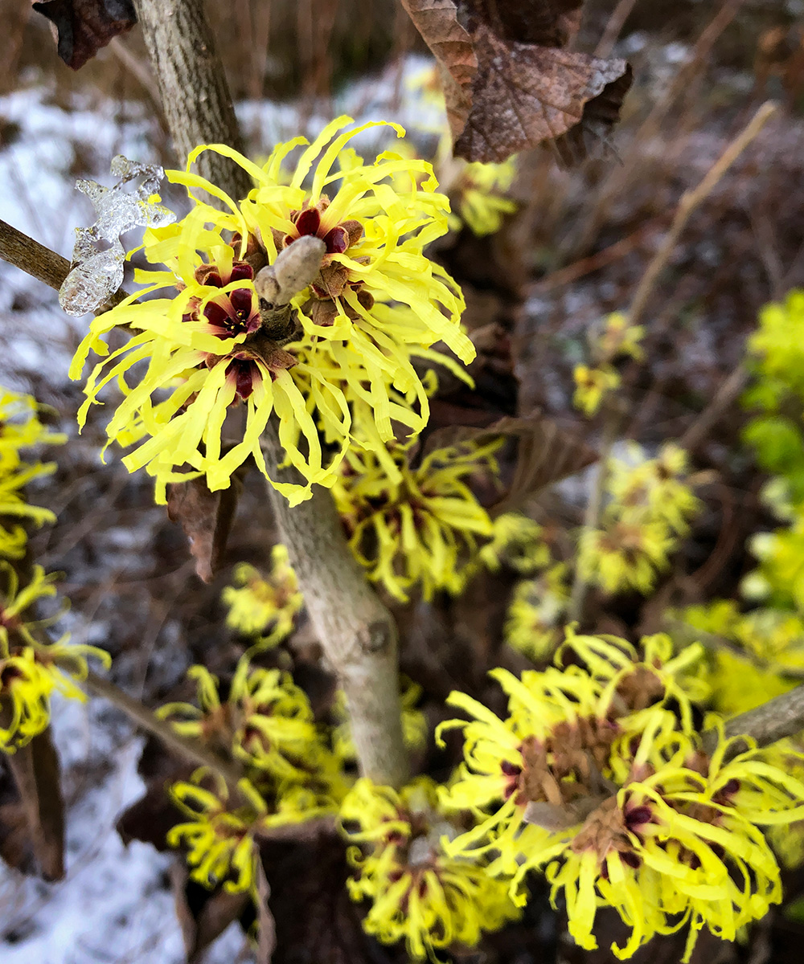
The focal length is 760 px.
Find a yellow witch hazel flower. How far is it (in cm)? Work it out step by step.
Location: (248, 328)
Opposite edges: (124, 458), (433, 180)
Span in pixels = √((433 - 124)² + (458 - 180)²) = 416 px
Real span ≈ 4.1 cm
Distance = focal length × real span / span in pixels = 760 × 4.1 / 416 = 7.5 cm
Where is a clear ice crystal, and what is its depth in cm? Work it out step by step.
Location: (107, 233)
Opposite edges: (72, 314), (144, 164)
Span in pixels = √((144 - 72)² + (314 - 164)²) = 166 px
Real span ≈ 1.6 cm
Distance = focal length × real span / span in pixels = 760 × 1.6 / 166 = 7.3 cm
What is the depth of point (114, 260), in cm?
7.4
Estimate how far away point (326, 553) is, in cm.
10.1
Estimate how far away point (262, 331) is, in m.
0.076
